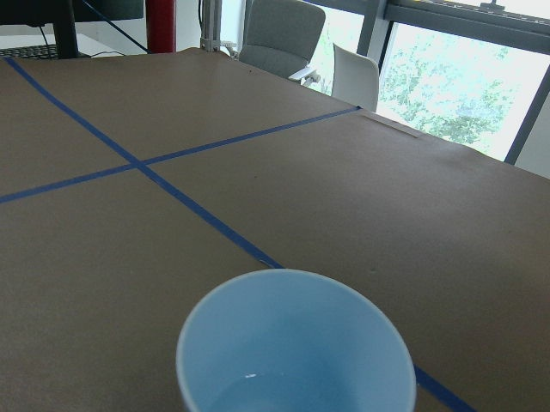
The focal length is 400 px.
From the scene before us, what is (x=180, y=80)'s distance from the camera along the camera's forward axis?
688mm

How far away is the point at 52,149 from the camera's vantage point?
0.41m

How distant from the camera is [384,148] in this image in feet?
1.77

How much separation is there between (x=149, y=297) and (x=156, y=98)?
0.41 m

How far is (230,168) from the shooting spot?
0.43 metres

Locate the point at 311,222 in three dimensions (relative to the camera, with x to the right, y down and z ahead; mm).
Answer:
(33, 17, 361)

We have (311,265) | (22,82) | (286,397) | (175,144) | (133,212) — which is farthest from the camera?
(22,82)

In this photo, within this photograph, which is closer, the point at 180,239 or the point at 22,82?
the point at 180,239

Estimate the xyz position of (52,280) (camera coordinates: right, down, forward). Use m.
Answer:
(-0.147, 0.050, 0.261)

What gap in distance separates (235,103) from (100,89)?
20.2 centimetres

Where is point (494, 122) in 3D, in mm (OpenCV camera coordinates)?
(990, -372, 1787)

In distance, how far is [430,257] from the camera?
0.34 meters

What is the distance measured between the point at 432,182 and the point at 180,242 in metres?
0.31

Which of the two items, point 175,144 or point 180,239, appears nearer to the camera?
point 180,239

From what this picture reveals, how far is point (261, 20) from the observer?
2019 mm

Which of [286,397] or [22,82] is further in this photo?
[22,82]

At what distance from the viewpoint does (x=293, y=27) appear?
1.96m

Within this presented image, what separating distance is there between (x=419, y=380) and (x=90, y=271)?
8.80 inches

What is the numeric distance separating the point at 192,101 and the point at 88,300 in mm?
413

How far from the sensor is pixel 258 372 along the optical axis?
0.21 meters

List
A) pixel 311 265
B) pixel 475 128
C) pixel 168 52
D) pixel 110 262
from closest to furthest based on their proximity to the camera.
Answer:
pixel 110 262 < pixel 311 265 < pixel 168 52 < pixel 475 128

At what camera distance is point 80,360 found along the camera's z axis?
21.5 centimetres

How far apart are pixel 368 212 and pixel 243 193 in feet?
0.41
